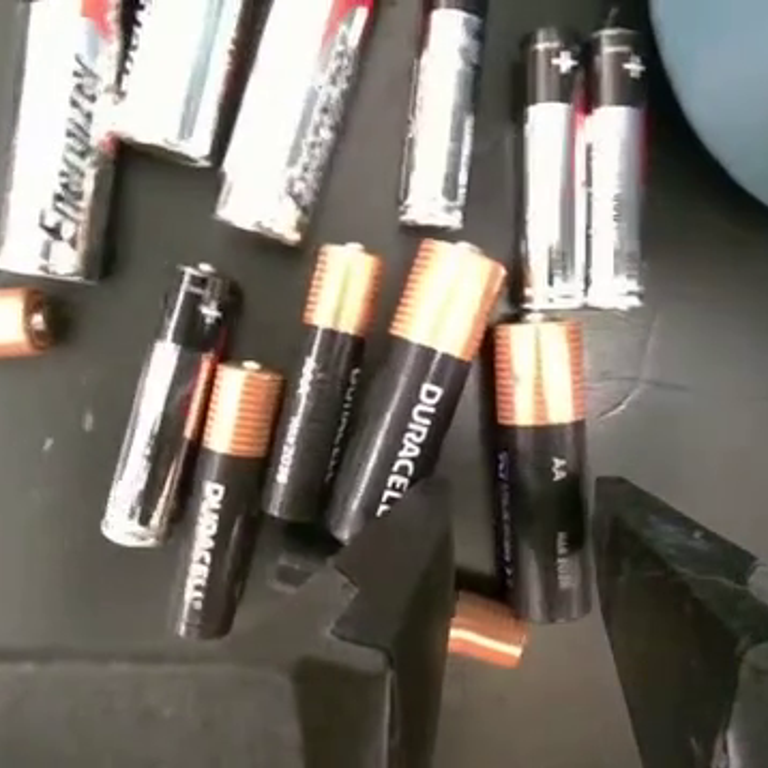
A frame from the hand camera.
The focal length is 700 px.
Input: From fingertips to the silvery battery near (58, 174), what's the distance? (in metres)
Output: 0.08
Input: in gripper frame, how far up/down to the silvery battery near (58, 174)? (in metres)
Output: up 0.05
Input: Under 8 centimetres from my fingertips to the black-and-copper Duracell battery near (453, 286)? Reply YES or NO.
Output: YES
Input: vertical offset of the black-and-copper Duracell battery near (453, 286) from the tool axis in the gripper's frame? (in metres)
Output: up 0.03
